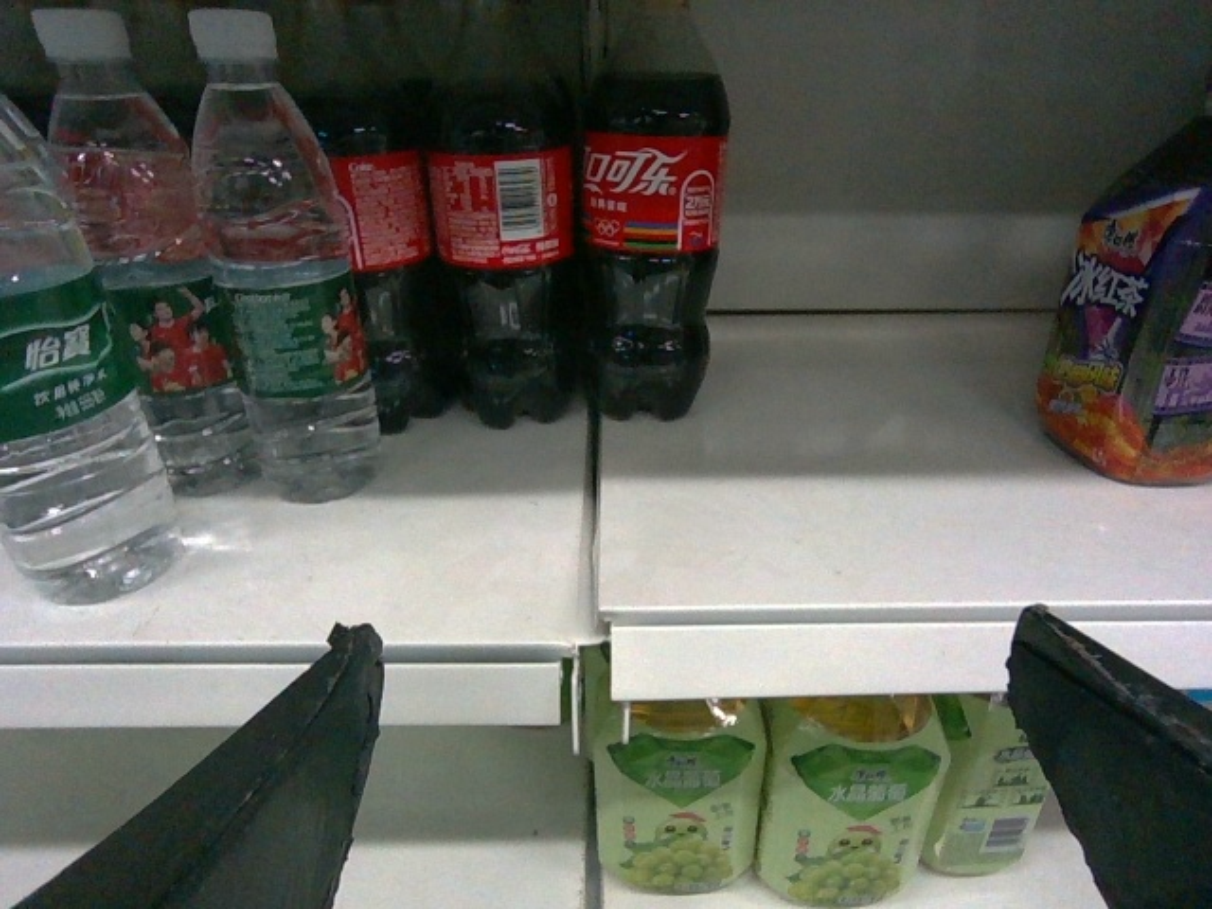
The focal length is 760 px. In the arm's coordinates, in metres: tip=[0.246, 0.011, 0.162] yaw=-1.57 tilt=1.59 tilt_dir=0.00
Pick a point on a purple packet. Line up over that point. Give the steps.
Purple packet: pixel (1135, 322)
Where the gripper would land: below the image
Offset right in the image ≈ 0.233 m
Offset up in the image ≈ 0.280 m
Image right, in the arm's axes = (cos(yaw), sin(yaw)) = (cos(-1.57), sin(-1.57)) = (0.001, -1.000)
Image up, in the arm's axes = (-sin(yaw), cos(yaw)) = (1.000, 0.001)
Move = offset right × image right + offset up × image up = 0.233 × (0.001, -1.000) + 0.280 × (1.000, 0.001) = (0.280, -0.233) m
Target = tip + move = (0.246, 0.011) + (0.280, -0.233) = (0.526, -0.222) m
Length of the move = √(0.280² + (-0.233)²) = 0.364 m
Lined up before the move (within 0.02 m)? 0.364 ≥ 0.02, so no
